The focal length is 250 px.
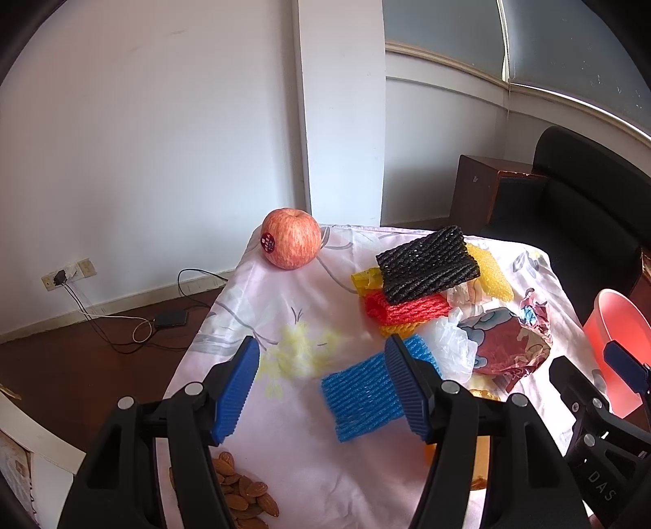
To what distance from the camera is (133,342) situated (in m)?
0.800

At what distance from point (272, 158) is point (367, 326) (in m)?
0.745

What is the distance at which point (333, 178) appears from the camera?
0.792 meters

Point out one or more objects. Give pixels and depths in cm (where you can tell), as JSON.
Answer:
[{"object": "pink bucket", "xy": [618, 337]}, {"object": "red net", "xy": [402, 309]}, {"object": "black net", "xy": [427, 265]}, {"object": "red apple", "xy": [291, 238], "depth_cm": 30.1}, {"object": "blue foam net", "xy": [361, 397]}, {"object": "crumpled printed wrapper", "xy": [508, 346], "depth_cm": 17.5}]

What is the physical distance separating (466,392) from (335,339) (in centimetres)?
18.4

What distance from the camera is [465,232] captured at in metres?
0.816

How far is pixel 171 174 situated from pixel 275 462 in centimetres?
90.1

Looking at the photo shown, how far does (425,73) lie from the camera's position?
76.4cm

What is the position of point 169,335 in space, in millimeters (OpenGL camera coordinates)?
(-613, -232, -838)

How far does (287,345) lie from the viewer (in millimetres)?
243

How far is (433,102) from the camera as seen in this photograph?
2.906ft

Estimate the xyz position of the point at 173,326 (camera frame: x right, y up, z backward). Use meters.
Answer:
(-0.612, -0.200, -0.872)

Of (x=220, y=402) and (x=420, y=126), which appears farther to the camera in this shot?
(x=420, y=126)

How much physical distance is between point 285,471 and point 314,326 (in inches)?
5.91

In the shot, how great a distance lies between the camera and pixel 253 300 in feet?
0.954

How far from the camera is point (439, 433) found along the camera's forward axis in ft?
0.199

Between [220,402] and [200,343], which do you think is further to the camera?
[200,343]

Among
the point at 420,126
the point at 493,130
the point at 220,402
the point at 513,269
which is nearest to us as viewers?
the point at 220,402
